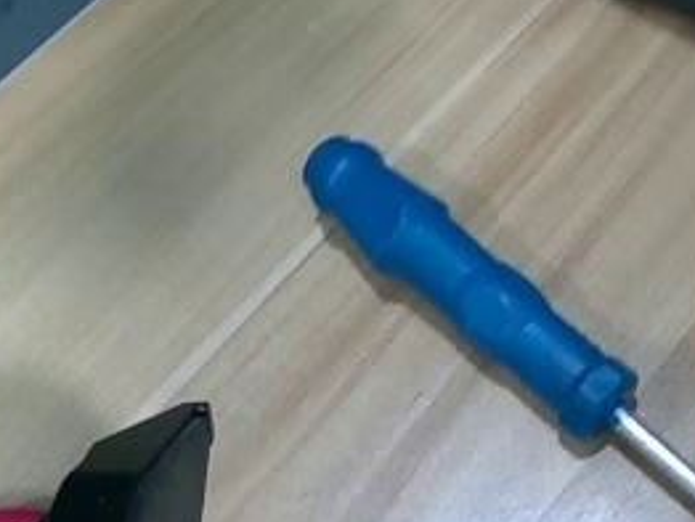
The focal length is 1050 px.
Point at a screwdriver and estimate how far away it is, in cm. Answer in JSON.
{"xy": [399, 223], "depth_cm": 22.4}
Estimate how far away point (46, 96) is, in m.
0.263
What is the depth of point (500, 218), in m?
0.246
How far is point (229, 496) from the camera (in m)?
0.222
